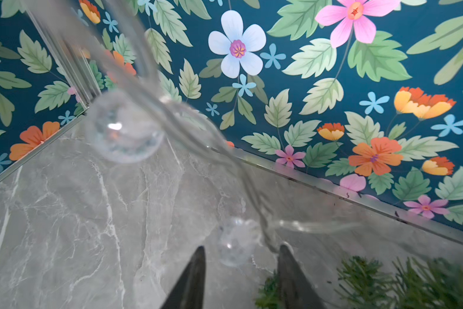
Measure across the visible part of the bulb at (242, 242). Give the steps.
Physical size ≈ 5.5 cm
Opposite edges: (219, 239), (256, 245)
Apparent size = sqrt((256 - 219)^2 + (245 - 239)^2) = 37 px
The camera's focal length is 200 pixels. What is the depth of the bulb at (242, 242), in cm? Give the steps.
Distance = focal length * physical size / apparent size = 200 * 5.5 / 37 = 29.7 cm
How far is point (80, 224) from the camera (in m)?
0.29
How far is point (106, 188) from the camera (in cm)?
32.6
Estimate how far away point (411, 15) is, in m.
0.20
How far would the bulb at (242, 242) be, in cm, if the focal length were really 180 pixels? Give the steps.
Distance = focal length * physical size / apparent size = 180 * 5.5 / 37 = 26.8 cm
